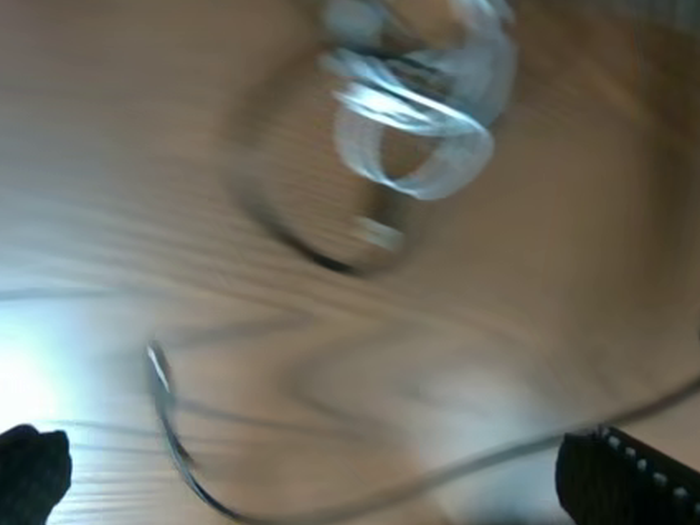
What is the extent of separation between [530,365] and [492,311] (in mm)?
85

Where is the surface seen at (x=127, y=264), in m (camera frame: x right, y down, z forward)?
(-0.106, 0.001, 0.249)

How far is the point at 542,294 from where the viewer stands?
42.9 cm

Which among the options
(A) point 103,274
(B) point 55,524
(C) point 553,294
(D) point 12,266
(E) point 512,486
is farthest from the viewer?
(E) point 512,486

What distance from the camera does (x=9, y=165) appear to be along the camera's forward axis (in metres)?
0.21

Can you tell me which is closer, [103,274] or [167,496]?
[103,274]

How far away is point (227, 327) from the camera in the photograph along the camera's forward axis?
0.29 metres

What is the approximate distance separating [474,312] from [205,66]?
0.25 m

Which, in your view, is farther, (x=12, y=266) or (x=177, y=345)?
(x=177, y=345)

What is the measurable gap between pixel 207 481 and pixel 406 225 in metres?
0.20

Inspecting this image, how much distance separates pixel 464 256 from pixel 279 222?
0.14 meters

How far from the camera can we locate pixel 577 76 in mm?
365

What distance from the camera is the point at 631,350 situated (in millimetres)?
539

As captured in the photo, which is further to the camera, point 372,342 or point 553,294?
point 553,294

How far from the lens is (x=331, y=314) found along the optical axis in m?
0.33

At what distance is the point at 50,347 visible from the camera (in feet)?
0.79

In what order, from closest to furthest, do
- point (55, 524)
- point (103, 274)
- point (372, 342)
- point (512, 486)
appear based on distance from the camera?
point (103, 274) → point (55, 524) → point (372, 342) → point (512, 486)

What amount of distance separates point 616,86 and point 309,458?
335 mm

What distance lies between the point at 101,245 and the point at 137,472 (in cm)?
13.6

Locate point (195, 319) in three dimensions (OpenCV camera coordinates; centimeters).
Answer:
(-8.1, 3.0, 27.7)

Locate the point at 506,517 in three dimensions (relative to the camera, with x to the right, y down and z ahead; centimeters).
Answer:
(15.1, 25.0, 52.9)

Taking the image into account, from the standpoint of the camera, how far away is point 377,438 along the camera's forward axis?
387 millimetres

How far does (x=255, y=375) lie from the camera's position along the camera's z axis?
1.018ft
